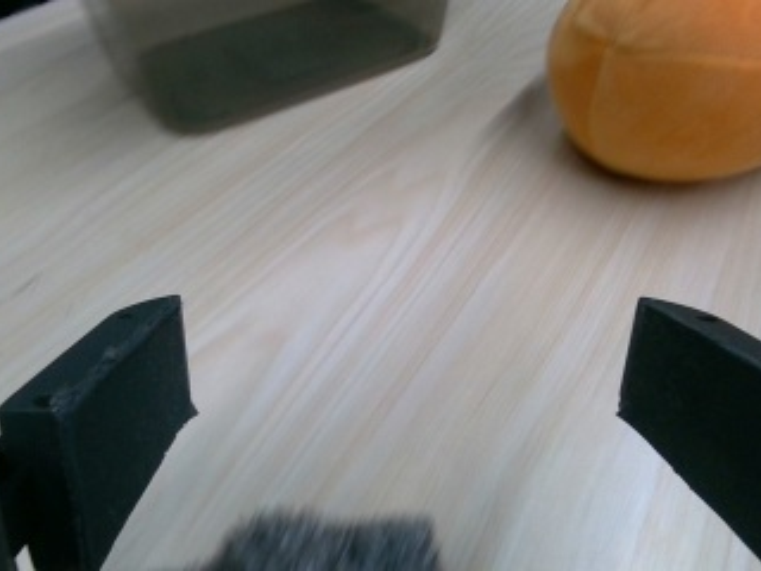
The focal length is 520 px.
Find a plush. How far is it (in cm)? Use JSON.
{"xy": [700, 84], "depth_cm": 19.2}
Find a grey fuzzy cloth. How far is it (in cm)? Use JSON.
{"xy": [286, 541], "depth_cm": 12.1}
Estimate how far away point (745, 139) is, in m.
0.205
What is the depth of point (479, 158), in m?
0.269
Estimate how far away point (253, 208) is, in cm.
24.6
